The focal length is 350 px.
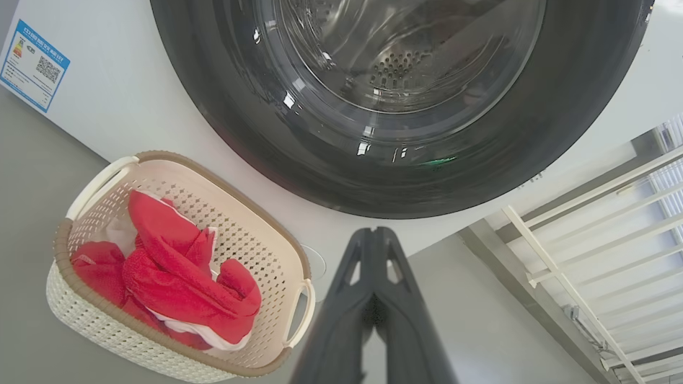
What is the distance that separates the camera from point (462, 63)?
0.41m

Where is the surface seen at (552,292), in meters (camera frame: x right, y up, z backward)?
(1.272, -0.607, -1.984)

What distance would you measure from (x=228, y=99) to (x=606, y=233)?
6.527 ft

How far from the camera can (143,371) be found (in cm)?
45.3

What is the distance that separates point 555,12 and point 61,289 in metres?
0.56

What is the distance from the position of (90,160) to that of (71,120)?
65 millimetres

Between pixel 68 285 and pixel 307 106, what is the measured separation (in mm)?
307

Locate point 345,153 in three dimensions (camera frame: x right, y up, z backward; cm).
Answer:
(0.7, 4.9, -46.2)

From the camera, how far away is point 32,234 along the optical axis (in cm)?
45.4

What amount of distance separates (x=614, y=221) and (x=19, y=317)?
213.1cm

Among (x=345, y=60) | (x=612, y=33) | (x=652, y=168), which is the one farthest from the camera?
(x=652, y=168)

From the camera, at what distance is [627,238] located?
1654 mm

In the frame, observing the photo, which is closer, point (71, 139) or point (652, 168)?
point (71, 139)

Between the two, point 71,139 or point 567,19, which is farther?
point 71,139

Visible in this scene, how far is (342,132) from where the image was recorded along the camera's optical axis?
473mm

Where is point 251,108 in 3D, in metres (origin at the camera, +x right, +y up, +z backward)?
(-0.104, 0.097, -0.429)

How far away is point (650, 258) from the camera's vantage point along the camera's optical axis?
5.457 ft

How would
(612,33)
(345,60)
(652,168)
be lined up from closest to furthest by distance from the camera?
(612,33) → (345,60) → (652,168)

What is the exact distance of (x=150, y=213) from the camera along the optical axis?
1.525ft

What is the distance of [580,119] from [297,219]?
1.336 ft

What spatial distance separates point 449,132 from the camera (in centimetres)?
43.6

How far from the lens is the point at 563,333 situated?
1.88m

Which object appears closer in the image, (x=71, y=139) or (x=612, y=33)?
(x=612, y=33)
